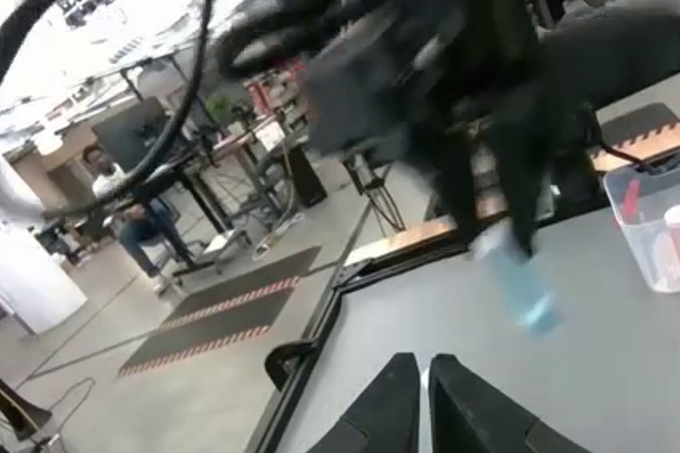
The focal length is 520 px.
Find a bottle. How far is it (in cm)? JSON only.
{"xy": [497, 251], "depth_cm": 27.8}
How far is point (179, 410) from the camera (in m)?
2.72
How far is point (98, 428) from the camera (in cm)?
303.0
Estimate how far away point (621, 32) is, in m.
0.18
